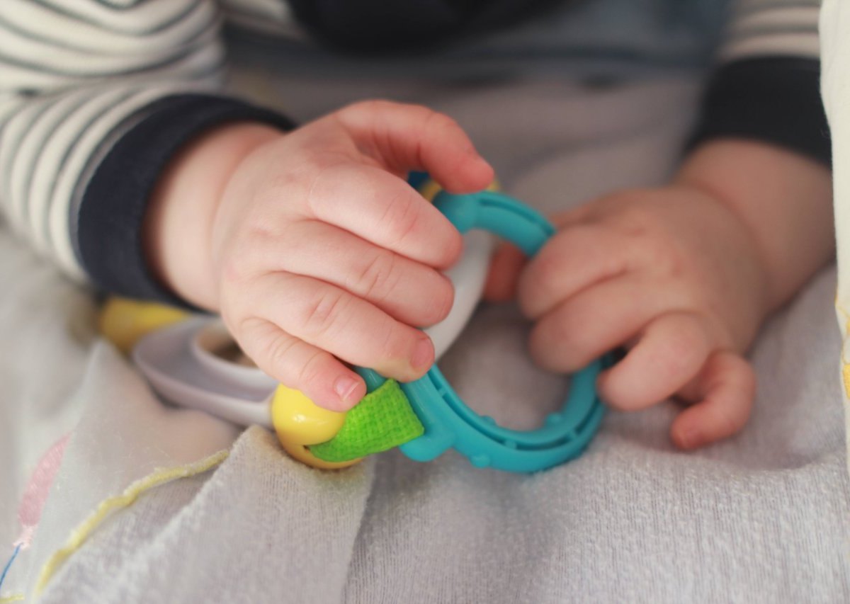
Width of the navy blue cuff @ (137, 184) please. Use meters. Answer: Around 0.058 meters
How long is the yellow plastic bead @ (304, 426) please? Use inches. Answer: Around 0.9 inches
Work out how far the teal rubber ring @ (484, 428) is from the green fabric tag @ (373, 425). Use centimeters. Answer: Around 2.8 centimeters
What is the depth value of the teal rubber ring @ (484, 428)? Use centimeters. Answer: Around 25.2 centimeters
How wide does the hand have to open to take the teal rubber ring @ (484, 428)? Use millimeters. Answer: Around 64 millimeters
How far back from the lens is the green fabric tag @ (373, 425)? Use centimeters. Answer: Around 23.7 centimeters
